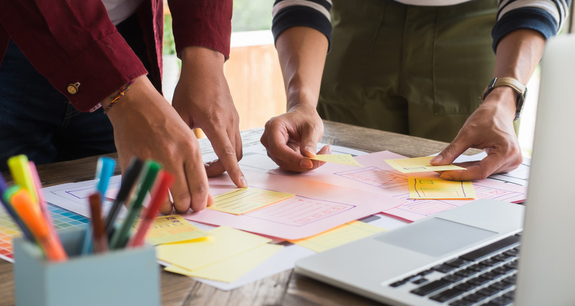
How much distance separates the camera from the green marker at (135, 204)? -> 0.640 m.
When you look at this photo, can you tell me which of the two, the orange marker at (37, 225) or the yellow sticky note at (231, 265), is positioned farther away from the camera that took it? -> The yellow sticky note.
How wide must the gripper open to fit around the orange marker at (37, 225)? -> 0.014 m.
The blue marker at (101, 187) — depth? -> 0.675 m.
